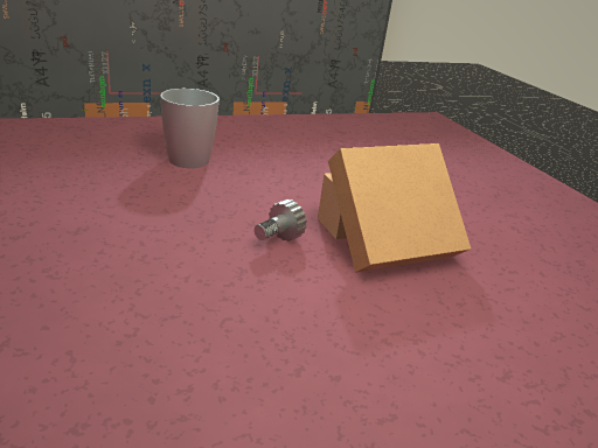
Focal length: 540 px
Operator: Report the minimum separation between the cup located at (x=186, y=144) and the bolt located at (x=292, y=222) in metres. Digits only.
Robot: 0.190
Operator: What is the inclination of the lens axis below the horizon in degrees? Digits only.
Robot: 29
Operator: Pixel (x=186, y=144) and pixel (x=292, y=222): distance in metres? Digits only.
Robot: 0.238
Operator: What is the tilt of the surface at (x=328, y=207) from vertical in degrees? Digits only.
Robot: 0
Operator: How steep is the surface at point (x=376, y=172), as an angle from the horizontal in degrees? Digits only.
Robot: 42
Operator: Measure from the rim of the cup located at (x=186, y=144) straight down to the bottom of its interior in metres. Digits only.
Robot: 0.091
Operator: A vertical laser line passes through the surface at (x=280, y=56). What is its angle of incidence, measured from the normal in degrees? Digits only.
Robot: 90
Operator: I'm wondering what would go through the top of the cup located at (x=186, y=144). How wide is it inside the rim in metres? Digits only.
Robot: 0.078
